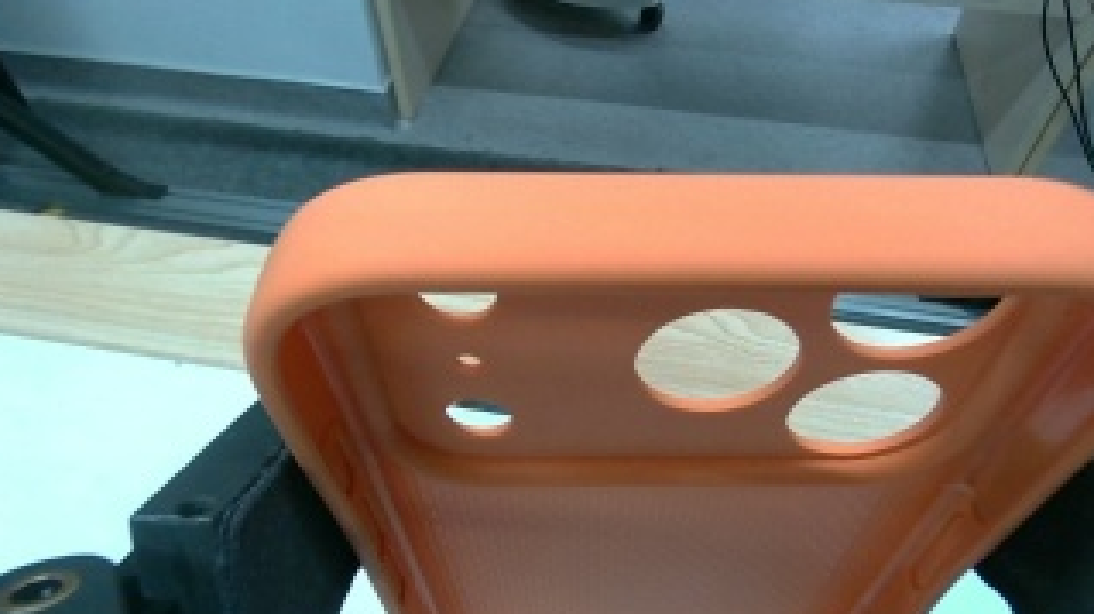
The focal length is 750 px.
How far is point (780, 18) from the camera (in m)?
1.753
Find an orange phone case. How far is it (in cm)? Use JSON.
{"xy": [708, 461], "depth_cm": 8.2}
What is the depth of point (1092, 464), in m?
0.073
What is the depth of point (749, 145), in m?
1.456
